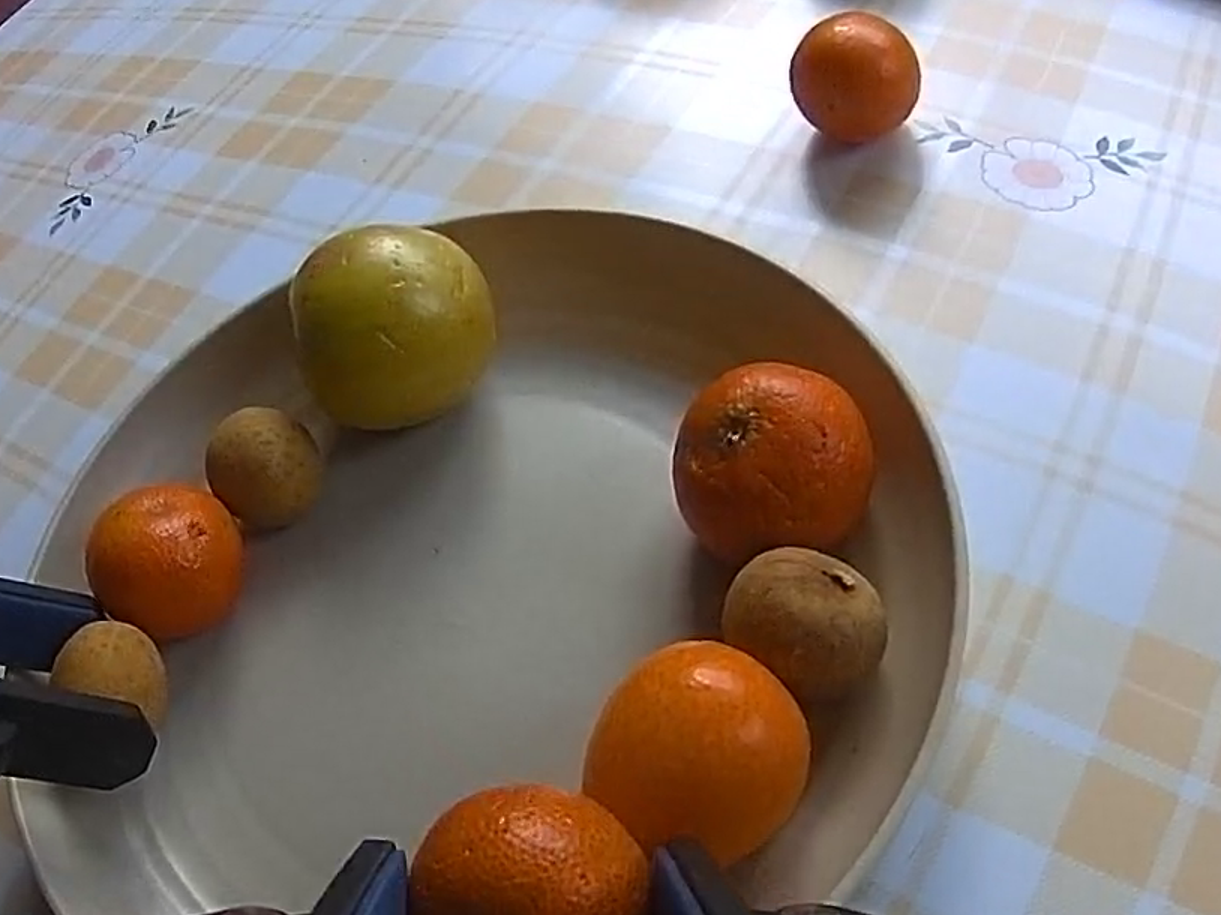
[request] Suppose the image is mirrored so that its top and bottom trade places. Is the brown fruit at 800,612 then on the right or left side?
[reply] Right
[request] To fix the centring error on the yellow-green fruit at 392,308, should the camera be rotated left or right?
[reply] Left
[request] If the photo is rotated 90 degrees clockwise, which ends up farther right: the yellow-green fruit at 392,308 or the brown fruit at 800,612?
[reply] The yellow-green fruit
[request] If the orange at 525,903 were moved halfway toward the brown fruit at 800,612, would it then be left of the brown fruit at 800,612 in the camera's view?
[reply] Yes
